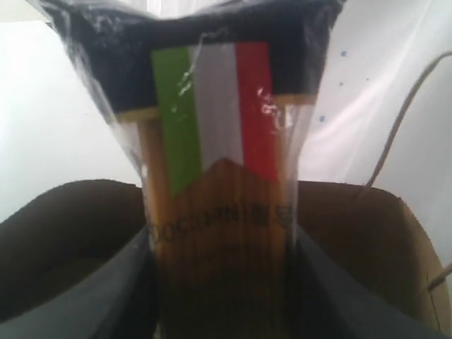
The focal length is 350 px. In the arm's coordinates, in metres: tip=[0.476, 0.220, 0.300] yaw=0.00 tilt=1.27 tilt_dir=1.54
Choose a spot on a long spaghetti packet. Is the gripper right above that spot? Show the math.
Long spaghetti packet: at (215, 177)
Going straight down, the gripper lands at: (223, 248)
Gap right in the image: about -0.007 m
Gap up in the image: about -0.012 m (measured parallel to the ground, though from here the point appears above the landing spot)
Image right, in the arm's axes = (cos(yaw), sin(yaw)) = (cos(0.00), sin(0.00)) = (1.000, 0.000)
Image up, in the arm's axes = (-sin(yaw), cos(yaw)) = (0.000, 1.000)
Move = gap right * image right + gap up * image up = -0.007 * (1.000, 0.000) + (-0.012) * (0.000, 1.000) = (-0.007, -0.012) m
Goal = tip + move = (0.476, 0.220) + (-0.007, -0.012) = (0.469, 0.208) m
Length of the move = sqrt((-0.007)^2 + (-0.012)^2) = 0.014 m
Lined up (within 0.02 m)? 0.014 < 0.02, so yes
